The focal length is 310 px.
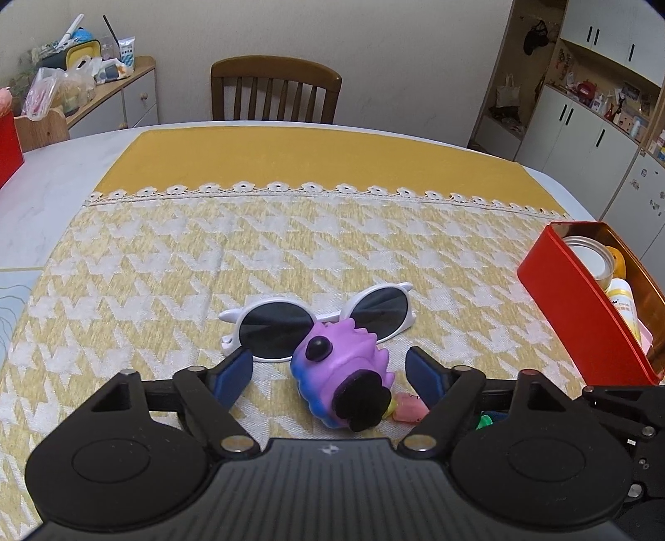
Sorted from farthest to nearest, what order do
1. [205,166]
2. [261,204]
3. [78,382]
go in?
[205,166]
[261,204]
[78,382]

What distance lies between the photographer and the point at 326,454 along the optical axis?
5.5cm

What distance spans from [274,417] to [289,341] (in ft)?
0.146

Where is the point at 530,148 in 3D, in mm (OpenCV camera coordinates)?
(1669, -1071, 2032)

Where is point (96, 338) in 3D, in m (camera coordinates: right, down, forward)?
(-0.157, 0.041, 0.164)

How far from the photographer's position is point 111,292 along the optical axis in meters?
0.191

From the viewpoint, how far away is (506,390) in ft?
0.302

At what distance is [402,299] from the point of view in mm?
190

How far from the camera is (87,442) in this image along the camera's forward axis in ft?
0.152

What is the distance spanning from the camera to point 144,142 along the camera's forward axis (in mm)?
353

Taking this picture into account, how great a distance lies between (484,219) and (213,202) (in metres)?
0.299

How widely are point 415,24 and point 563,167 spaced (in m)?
1.705

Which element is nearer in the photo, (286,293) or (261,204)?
(286,293)

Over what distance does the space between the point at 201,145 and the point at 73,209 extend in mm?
184

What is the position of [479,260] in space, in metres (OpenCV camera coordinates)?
(0.145, -0.017, 0.277)

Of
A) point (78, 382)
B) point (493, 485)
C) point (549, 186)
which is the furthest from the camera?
point (549, 186)

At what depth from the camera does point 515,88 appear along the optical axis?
7.226 feet

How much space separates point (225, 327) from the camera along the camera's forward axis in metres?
0.191

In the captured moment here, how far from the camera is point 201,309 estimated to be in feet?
0.645

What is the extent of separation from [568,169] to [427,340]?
7.878ft

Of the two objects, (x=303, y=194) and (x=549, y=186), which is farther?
(x=549, y=186)

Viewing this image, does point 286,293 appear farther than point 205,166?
No

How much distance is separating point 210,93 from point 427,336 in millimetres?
1095
